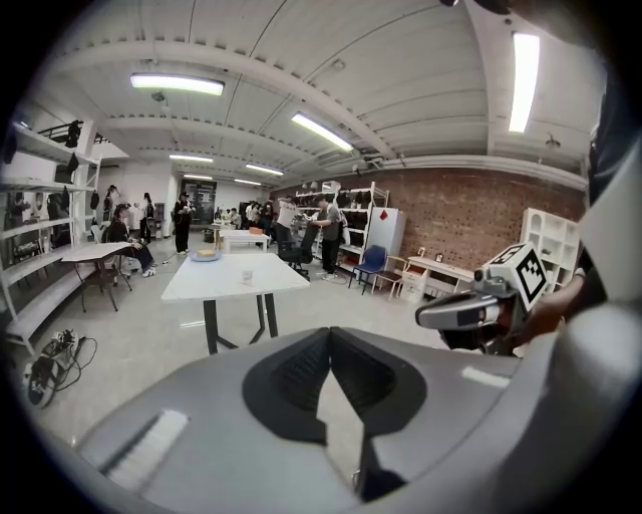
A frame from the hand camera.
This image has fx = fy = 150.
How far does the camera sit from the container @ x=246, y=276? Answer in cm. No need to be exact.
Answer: 69 cm
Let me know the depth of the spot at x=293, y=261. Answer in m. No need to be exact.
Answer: 2.55 m
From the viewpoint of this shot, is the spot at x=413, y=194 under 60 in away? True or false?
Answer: false
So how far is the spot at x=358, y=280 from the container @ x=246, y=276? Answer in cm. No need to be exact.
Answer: 253 cm
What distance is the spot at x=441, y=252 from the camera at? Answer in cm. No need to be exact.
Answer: 237 cm
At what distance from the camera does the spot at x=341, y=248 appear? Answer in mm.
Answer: 3601 mm
